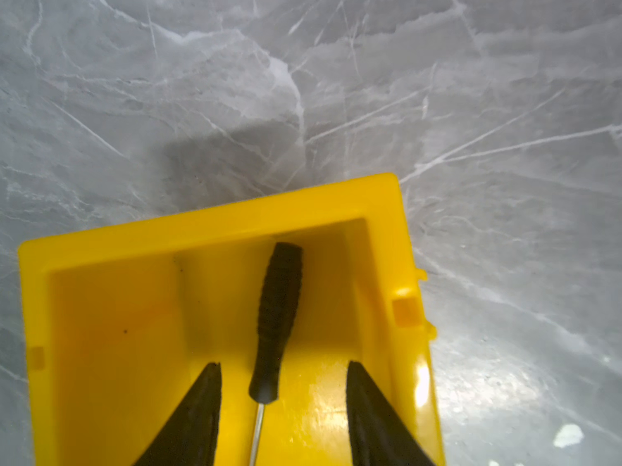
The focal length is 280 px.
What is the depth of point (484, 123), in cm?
14.2
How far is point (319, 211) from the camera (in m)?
0.07
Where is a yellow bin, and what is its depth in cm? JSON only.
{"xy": [204, 223], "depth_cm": 8.0}
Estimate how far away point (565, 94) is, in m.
0.14
